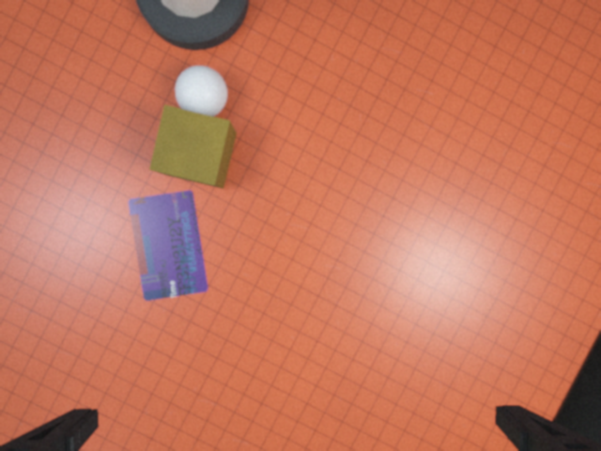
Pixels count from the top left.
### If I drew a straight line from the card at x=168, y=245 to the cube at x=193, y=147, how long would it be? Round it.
My estimate is 0.09m.

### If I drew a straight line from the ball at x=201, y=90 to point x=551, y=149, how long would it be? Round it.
My estimate is 0.30m.

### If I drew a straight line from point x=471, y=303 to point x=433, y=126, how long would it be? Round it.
My estimate is 0.16m.

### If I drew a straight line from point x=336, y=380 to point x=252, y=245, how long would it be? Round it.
My estimate is 0.14m.

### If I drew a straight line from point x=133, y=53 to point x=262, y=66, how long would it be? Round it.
My estimate is 0.11m.

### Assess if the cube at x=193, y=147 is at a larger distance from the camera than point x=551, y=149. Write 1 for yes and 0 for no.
0

